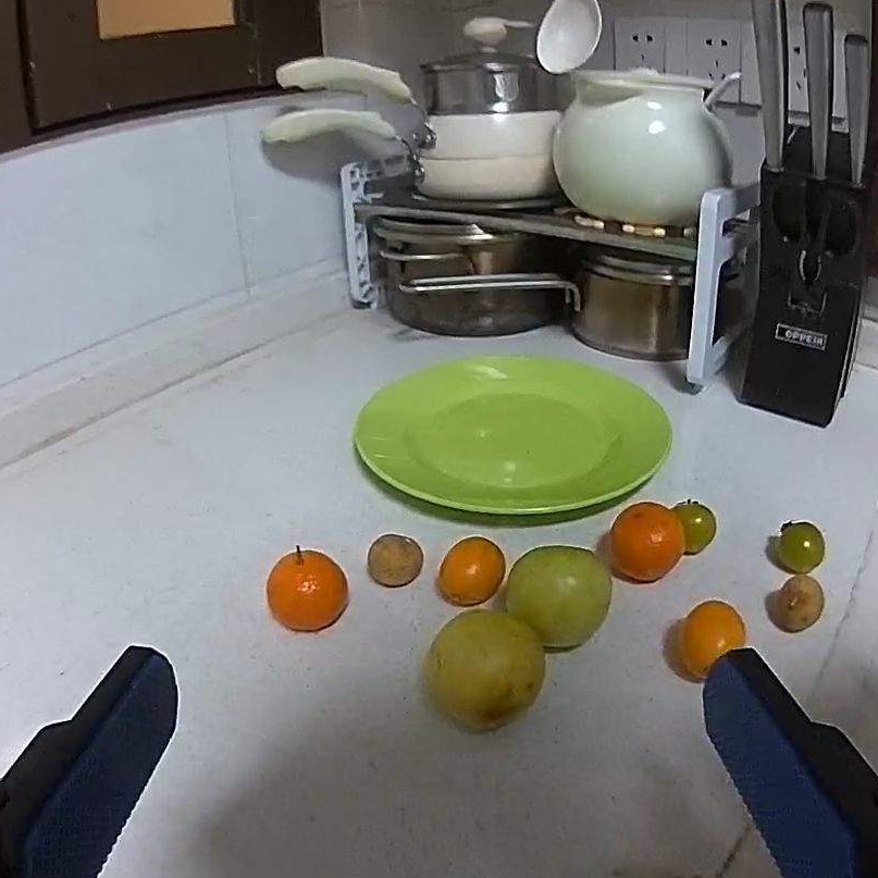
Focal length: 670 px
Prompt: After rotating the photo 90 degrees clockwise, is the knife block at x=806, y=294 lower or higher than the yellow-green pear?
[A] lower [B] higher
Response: [A] lower

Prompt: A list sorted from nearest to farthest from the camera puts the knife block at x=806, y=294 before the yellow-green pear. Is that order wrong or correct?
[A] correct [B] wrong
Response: [B] wrong

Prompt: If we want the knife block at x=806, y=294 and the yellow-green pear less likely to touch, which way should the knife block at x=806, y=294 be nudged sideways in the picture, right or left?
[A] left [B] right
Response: [B] right

